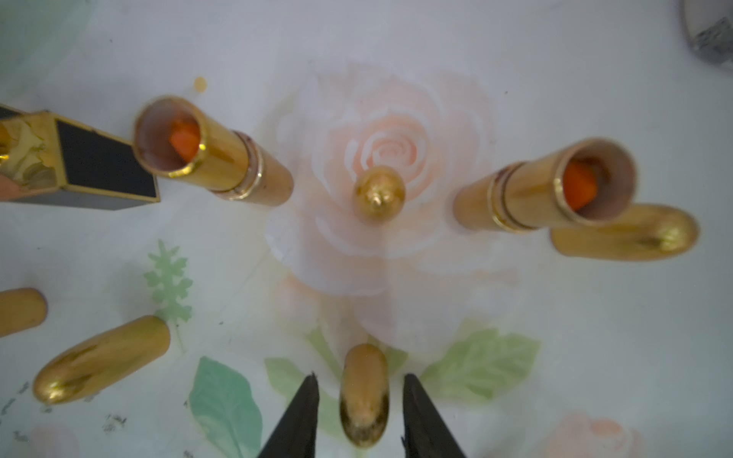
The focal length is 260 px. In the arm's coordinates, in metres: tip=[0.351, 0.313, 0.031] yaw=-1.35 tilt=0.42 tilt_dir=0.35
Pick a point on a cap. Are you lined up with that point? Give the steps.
Cap: at (364, 395)
Spot straight below the gripper: (361, 385)
Error right in the picture ≈ 0.001 m
Error up in the picture ≈ 0.002 m
Picture right, in the arm's axes = (cos(yaw), sin(yaw)) = (cos(-1.35), sin(-1.35)) = (0.219, -0.976)
Picture up, in the arm's axes = (-sin(yaw), cos(yaw)) = (0.976, 0.219)
Move = error right × picture right + error up × picture up = 0.001 × (0.219, -0.976) + 0.002 × (0.976, 0.219) = (0.002, -0.001) m
New position = tip + move = (0.351, 0.313) + (0.002, -0.001) = (0.353, 0.312) m
Length of the move = √(0.002² + (-0.001)²) = 0.002 m
Lined up (within 0.02 m)? 0.002 < 0.02, so yes
